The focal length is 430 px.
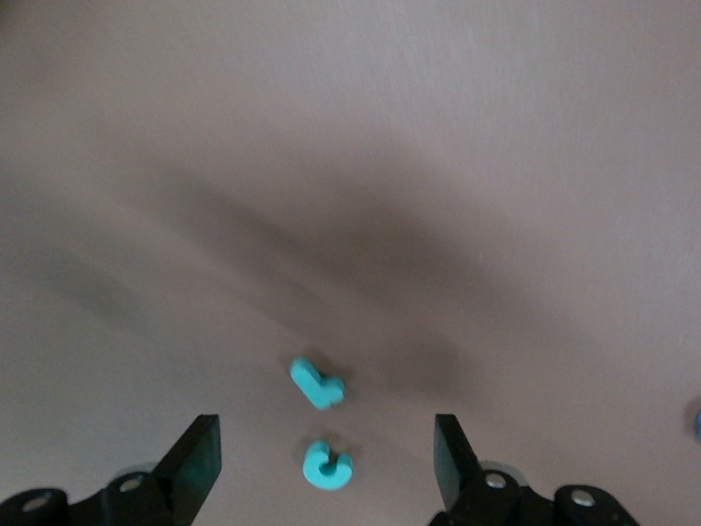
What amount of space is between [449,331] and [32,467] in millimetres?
244

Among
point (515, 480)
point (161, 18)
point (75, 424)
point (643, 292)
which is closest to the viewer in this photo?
point (515, 480)

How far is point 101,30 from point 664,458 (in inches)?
12.54

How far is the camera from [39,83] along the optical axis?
0.554 feet

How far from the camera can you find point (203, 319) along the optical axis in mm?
200

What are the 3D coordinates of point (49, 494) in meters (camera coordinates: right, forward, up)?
(-0.074, 0.102, -0.055)

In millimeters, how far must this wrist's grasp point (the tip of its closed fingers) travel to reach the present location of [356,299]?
57

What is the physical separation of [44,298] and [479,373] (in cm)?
21.1

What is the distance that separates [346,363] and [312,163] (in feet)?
0.309

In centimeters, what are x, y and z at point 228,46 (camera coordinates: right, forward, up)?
(-4.8, 16.1, 8.4)

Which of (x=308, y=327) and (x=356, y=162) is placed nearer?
(x=356, y=162)

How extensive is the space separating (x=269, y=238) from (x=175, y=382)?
93 mm

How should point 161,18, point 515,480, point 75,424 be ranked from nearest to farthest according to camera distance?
point 515,480 → point 161,18 → point 75,424

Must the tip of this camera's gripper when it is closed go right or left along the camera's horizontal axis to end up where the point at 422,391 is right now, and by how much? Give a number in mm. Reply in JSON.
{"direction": "right", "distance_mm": 44}

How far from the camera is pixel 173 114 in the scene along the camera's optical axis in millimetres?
170

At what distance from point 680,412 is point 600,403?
0.038m

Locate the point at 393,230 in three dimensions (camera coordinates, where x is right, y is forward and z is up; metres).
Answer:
(0.017, 0.181, 0.016)

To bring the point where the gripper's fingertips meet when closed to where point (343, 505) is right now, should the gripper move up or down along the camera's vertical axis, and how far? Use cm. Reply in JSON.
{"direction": "down", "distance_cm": 7.0}

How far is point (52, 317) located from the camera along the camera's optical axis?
20.5 centimetres

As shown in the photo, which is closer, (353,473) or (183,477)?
(183,477)

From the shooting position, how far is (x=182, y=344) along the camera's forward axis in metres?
0.205

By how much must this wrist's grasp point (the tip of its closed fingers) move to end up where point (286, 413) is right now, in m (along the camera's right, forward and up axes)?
(-0.024, 0.051, -0.012)

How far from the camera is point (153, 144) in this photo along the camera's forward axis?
0.174 meters

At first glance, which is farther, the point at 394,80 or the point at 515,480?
the point at 394,80

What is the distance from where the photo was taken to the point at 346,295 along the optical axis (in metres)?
0.192

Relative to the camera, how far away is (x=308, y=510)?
23.7 cm

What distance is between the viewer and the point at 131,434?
22.6 centimetres
